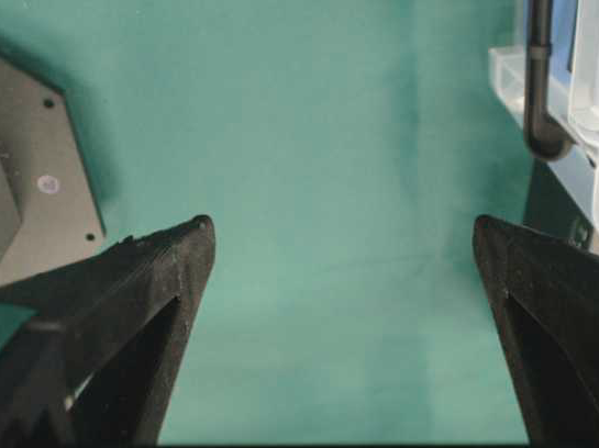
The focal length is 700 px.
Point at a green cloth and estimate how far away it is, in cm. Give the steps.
Pixel: (324, 166)
Endpoints: (98, 195), (525, 195)
Size in the image = 525 - 98 = 427 px
Real size ≈ 25.3 cm
Depth = focal length * real size / size in the image = 700 * 25.3 / 427 = 41.5 cm
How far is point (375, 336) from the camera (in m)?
0.472
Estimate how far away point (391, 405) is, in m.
0.507
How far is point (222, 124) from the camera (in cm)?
38.5
